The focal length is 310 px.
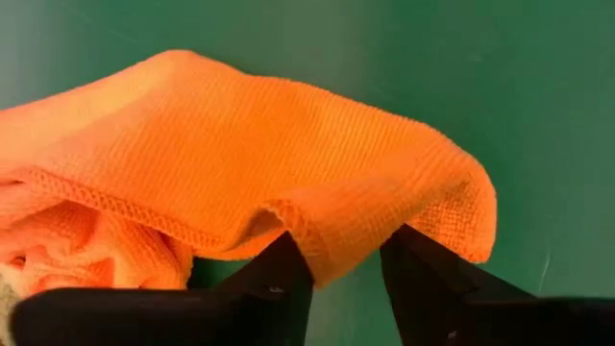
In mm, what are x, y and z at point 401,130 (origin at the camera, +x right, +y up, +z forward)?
(31, 16, 107)

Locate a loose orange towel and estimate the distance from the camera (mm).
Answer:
(269, 153), 110 mm

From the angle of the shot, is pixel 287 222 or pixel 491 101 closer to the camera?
pixel 287 222

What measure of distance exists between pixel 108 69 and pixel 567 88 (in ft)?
0.623

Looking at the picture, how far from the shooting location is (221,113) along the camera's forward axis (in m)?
0.109

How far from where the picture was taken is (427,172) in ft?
0.305

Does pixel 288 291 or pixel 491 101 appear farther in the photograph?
pixel 491 101

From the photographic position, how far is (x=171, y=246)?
0.115m

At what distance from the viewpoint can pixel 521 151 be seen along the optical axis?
0.116 meters

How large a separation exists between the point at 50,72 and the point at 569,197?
232 millimetres

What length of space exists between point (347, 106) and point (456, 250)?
6.3 centimetres

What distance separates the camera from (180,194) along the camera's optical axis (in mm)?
101

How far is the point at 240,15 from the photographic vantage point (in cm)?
12.8

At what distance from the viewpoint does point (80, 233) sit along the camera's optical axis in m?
0.107

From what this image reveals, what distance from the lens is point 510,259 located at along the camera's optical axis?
122 mm

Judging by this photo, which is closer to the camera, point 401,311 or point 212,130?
point 401,311

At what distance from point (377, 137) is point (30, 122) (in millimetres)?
133

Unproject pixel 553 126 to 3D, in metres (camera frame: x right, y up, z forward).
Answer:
(0.090, 0.018, 0.113)
